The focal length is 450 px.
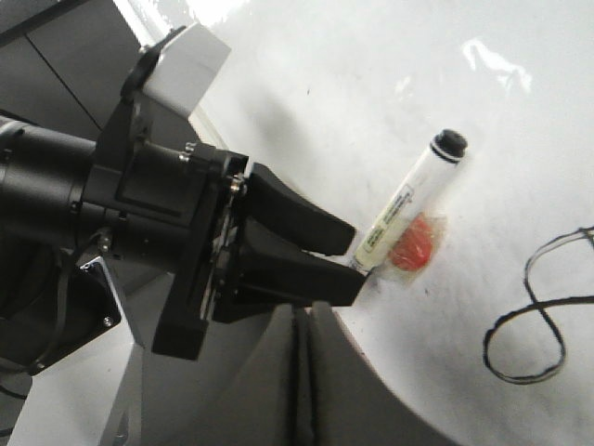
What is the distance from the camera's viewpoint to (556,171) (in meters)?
0.192

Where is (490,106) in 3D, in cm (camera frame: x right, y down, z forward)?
(8.9, -5.0, 21.4)

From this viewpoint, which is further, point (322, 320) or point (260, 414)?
point (322, 320)

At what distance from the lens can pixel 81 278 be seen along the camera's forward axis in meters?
0.440

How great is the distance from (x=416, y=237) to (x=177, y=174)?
12.8 centimetres

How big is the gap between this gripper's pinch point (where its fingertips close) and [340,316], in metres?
0.187

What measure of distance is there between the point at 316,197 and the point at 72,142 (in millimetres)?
154

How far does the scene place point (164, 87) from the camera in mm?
210

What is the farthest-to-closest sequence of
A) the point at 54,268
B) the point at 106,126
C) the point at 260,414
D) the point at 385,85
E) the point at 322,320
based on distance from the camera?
1. the point at 54,268
2. the point at 385,85
3. the point at 106,126
4. the point at 322,320
5. the point at 260,414

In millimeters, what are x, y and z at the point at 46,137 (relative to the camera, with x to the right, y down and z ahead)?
(-122, -37, 220)

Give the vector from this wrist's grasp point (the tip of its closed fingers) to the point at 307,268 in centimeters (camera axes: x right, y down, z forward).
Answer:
(0.3, -0.5, 10.3)

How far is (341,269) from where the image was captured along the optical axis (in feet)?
0.747

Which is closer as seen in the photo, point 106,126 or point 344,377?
point 344,377

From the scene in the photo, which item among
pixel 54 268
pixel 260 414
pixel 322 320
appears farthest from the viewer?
pixel 54 268

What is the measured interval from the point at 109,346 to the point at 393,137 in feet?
1.133

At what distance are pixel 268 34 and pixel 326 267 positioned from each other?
212 mm

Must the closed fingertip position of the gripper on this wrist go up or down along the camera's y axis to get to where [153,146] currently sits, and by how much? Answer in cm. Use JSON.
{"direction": "up", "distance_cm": 6.4}

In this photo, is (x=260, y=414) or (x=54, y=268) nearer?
(x=260, y=414)

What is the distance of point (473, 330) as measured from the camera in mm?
225

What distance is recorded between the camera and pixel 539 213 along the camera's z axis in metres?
0.198

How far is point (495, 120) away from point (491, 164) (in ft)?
0.067

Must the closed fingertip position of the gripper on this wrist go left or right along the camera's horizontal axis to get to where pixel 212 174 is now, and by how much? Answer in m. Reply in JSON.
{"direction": "left", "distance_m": 0.043}

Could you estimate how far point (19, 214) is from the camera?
218mm

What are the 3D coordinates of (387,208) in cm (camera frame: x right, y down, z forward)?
(4.8, -0.3, 24.9)

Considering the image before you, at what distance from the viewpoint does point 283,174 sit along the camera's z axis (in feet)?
1.129

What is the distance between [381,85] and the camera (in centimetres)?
26.4

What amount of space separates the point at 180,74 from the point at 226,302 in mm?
109
